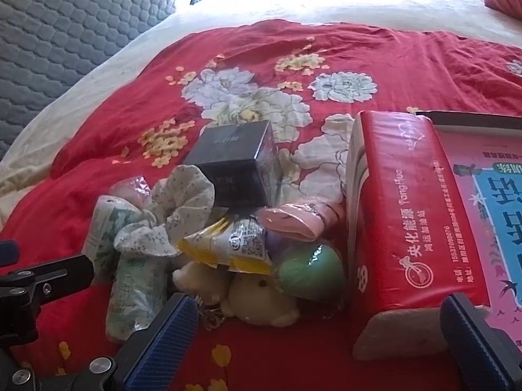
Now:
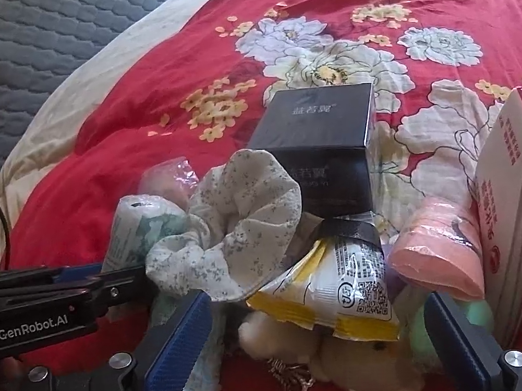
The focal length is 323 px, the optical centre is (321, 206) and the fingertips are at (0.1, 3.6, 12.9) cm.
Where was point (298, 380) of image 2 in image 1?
[214, 318]
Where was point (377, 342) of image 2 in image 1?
[258, 276]
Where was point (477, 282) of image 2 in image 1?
[313, 230]
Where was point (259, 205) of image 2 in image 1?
[188, 198]
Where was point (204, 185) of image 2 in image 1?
[154, 191]
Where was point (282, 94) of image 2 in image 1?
[210, 129]
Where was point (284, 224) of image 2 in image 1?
[203, 207]
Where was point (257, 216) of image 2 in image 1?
[187, 204]
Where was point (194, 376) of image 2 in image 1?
[139, 308]
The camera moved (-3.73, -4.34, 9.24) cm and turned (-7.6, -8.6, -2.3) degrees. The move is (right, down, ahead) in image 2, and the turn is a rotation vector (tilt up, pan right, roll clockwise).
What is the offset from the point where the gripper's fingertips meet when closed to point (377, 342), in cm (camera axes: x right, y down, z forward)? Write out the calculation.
Same point in image 1: (258, 276)
Lens distortion: significant, but it mostly cancels in the depth
Corrected for the turn = (258, 276) rotated by (7.6, 8.6, 2.3) degrees = (306, 230)
Parallax in y = 230 − 342 = -112 px
Pixels from centre = 230 − 206 = 24 px
Depth = (focal length × move down − pixels from centre × move ahead) / parallax = (323 × (-4.34) − 24 × 9.24) / (-112) = (-1401.82 − 221.76) / (-112) = -1623.58 / (-112) = 14.5 cm
Right of the camera ≈ 2.7 cm
Down from the camera ≈ 6.6 cm
From the fingertips = (right, down, depth) − fingertips = (2.7, 6.6, 14.5) − (0.1, 3.6, 12.9) = (2.6, 3.0, 1.6) cm
If I closed now, would that point be between the fingertips? no
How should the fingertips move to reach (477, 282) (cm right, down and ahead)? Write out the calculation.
Same point in image 1: (313, 230)
Lens distortion: too large to triangulate
Estimated depth ≈ 11.6 cm
Right of the camera ≈ 6.3 cm
Down from the camera ≈ 3.0 cm
From the fingertips = (right, down, depth) − fingertips = (6.3, 3.0, 11.6) − (0.1, 3.6, 12.9) = (6.2, -0.6, -1.3) cm
If I closed now, would that point be between the fingertips? no
